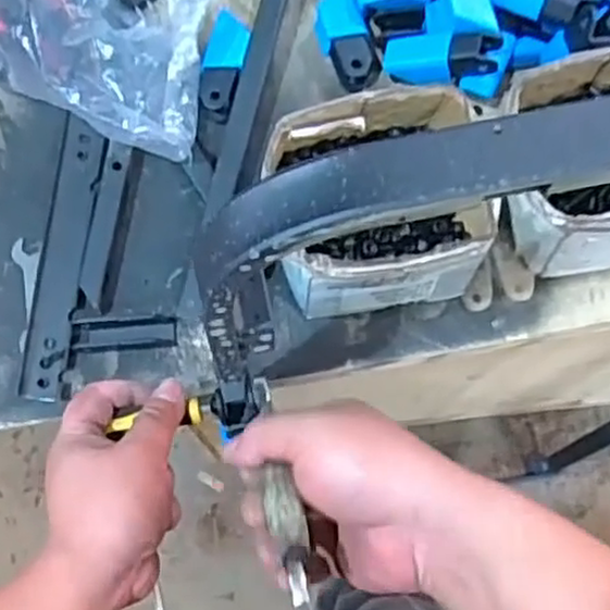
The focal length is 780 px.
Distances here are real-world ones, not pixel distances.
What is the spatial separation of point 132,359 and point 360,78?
30.2 cm

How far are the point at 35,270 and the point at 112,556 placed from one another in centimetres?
31.1

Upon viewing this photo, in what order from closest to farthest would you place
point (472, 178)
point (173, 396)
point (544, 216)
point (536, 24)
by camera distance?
point (472, 178)
point (173, 396)
point (544, 216)
point (536, 24)

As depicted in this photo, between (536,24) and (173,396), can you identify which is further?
(536,24)

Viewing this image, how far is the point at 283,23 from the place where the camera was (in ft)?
2.311

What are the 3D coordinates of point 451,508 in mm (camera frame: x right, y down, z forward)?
(64, 91, 347)

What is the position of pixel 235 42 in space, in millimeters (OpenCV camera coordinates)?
(-60, -212, 665)

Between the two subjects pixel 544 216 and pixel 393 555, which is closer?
pixel 393 555

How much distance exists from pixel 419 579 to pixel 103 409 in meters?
0.211

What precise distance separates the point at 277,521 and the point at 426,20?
0.471 metres

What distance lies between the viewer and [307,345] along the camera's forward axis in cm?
61.5

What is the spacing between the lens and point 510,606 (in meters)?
0.335

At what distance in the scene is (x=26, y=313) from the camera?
0.613m

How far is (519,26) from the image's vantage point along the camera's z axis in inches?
26.71

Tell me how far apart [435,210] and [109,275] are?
37.2cm

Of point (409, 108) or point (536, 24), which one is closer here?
point (409, 108)

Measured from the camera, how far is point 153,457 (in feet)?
1.375

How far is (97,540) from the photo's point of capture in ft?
1.268

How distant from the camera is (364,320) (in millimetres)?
631

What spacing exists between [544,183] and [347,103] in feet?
1.025

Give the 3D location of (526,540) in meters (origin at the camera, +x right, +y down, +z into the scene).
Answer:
(0.095, 0.103, 0.340)

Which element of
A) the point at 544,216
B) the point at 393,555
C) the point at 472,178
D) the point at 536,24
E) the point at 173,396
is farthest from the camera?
the point at 536,24

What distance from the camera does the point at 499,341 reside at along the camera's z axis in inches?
25.04
